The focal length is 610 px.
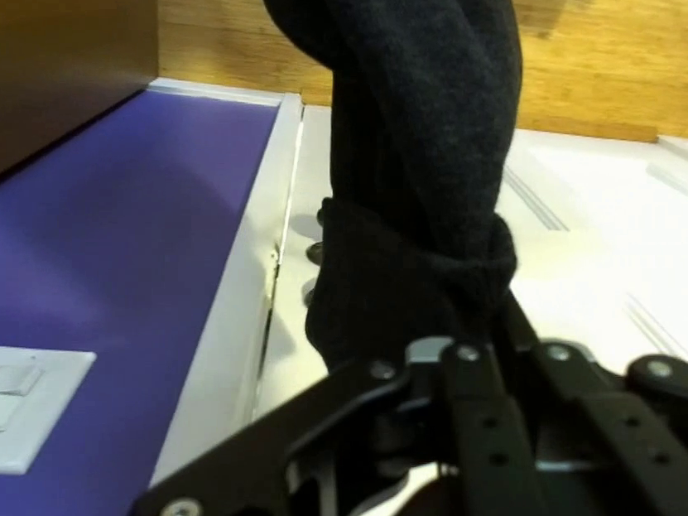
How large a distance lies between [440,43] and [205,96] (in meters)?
1.414

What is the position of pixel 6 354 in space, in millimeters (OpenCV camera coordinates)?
(-255, 73, 469)

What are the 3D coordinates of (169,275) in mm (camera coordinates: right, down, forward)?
(-176, 18, 622)

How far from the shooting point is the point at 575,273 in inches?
29.94

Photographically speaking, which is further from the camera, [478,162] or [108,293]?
[108,293]

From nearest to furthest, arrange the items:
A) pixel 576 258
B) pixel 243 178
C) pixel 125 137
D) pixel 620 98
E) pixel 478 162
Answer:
pixel 478 162 < pixel 576 258 < pixel 243 178 < pixel 125 137 < pixel 620 98

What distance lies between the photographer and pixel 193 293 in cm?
59.5

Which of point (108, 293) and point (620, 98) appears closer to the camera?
point (108, 293)

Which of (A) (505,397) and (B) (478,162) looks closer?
(A) (505,397)

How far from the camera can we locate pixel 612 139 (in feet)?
5.244

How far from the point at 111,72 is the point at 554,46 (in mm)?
1027

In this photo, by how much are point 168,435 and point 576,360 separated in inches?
13.06

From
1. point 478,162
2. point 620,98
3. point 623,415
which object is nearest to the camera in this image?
point 623,415

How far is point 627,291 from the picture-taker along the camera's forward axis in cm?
72.6

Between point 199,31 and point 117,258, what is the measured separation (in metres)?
0.938

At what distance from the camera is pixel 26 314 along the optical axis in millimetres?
529

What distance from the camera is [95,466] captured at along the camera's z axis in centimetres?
37.9

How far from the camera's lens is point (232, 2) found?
1397mm

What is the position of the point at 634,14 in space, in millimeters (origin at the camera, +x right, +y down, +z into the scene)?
(711, -596, 1466)

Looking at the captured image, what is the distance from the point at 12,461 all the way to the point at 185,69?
1.232m

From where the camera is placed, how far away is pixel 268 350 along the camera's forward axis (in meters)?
0.524

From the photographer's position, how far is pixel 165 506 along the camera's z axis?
86 millimetres

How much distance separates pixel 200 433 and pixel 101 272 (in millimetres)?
276
